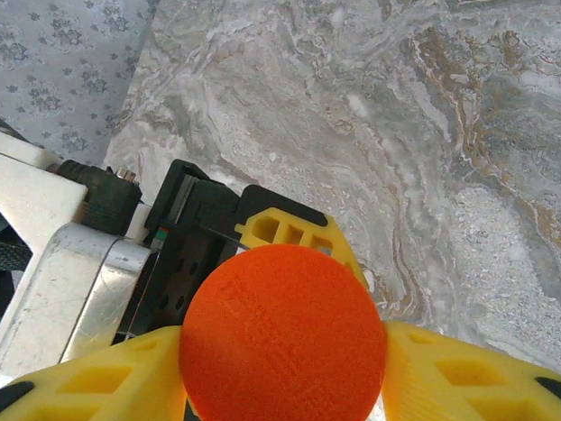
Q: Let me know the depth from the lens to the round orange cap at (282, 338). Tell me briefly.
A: Depth: 81mm.
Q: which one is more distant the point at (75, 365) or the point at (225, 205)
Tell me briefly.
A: The point at (225, 205).
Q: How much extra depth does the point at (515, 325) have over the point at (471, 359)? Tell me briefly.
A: Close to 201mm.
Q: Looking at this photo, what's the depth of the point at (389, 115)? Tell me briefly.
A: Estimated at 348mm.
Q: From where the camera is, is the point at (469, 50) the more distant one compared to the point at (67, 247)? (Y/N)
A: Y
